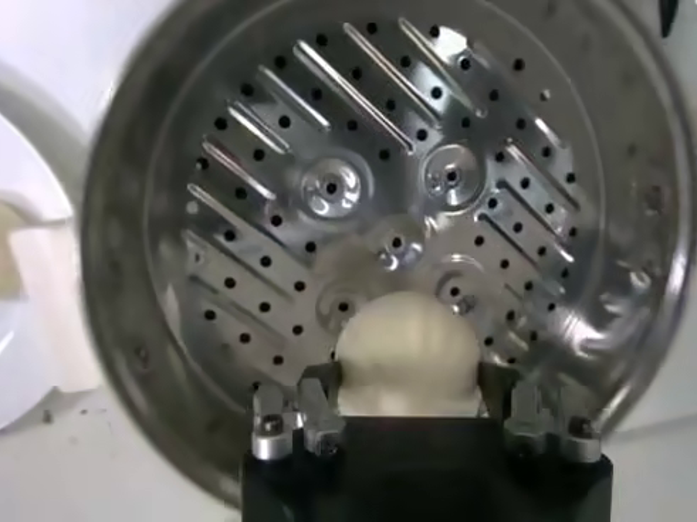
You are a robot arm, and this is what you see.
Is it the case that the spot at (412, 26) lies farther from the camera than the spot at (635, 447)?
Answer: No
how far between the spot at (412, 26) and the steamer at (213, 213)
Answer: Around 14.7 cm
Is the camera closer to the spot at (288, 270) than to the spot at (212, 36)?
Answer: No
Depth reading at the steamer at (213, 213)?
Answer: Around 26.1 cm
